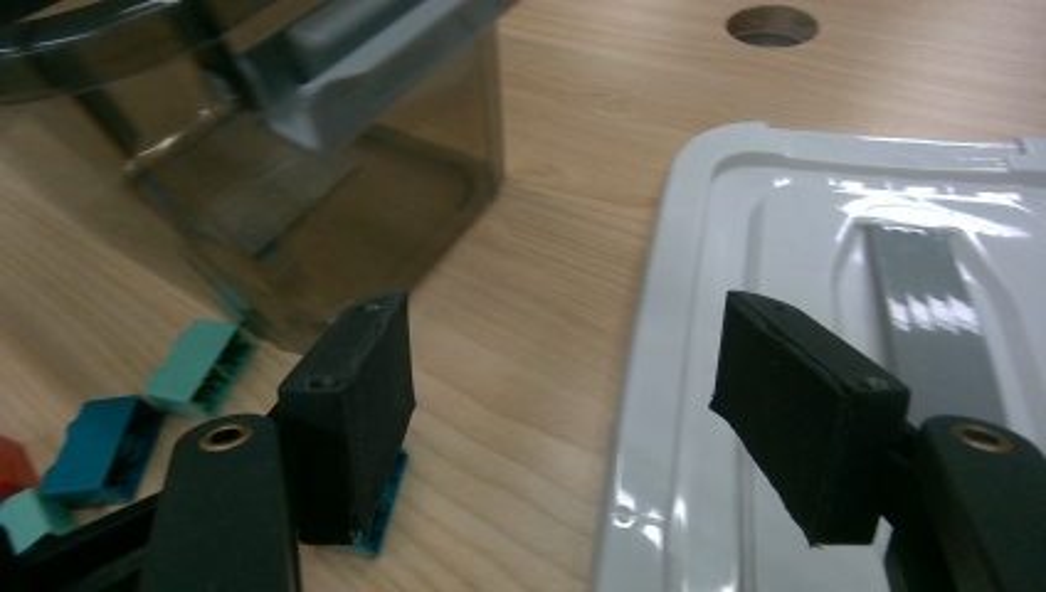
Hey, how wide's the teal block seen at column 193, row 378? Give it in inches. ~1.3 inches.
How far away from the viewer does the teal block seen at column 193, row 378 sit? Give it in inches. ~7.1 inches.
